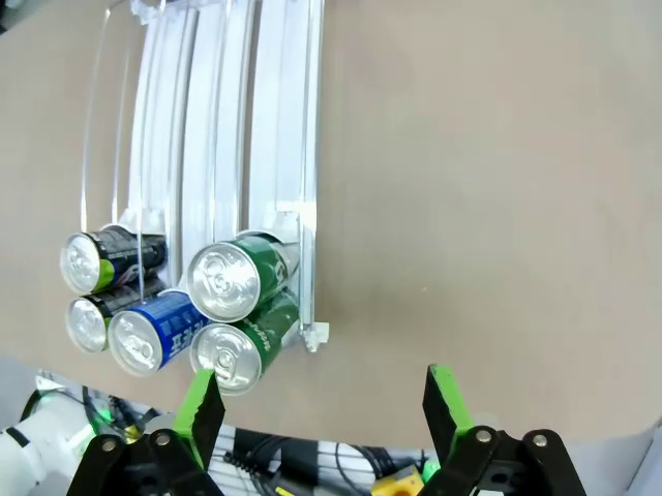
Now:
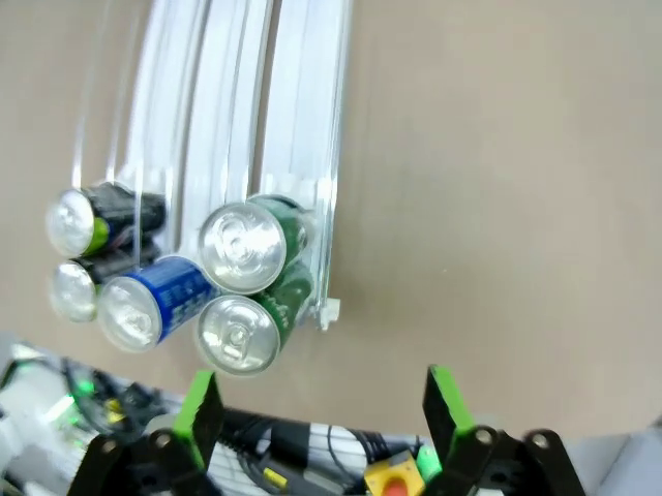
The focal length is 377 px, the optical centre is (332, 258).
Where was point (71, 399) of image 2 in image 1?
[92, 427]
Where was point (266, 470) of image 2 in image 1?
[278, 489]
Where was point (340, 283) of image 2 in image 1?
[329, 305]
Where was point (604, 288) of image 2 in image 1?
[588, 293]
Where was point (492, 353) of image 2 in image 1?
[479, 364]
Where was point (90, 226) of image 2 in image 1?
[96, 267]
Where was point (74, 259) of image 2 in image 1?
[85, 296]
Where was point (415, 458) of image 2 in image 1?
[420, 472]
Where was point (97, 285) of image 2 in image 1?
[106, 319]
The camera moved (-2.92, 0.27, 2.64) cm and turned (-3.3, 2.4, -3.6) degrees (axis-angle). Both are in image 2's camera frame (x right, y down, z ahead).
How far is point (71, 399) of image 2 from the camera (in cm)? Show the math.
Match in image 1: (92, 427)
Lens distortion: too large to triangulate
Depth by eye ≈ 55.5 cm
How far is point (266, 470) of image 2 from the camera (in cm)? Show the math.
Match in image 1: (278, 489)
Lens distortion: too large to triangulate
Depth by eye ≈ 50.7 cm
